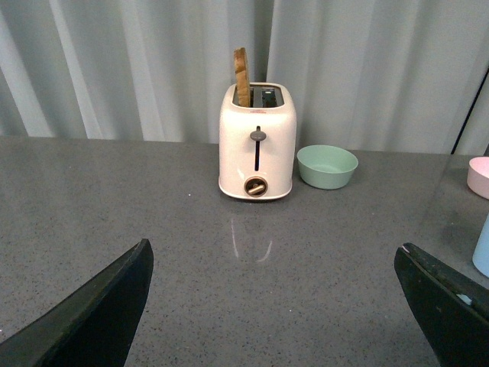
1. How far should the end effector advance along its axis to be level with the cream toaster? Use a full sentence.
The forward offset of the cream toaster from the gripper's fingertips along the gripper's axis is 35.4 cm.
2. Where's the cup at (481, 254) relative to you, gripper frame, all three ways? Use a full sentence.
In the end effector's own frame, reaching the cup at (481, 254) takes a move of 31.6 cm to the right, 21.5 cm down and 23.4 cm forward.
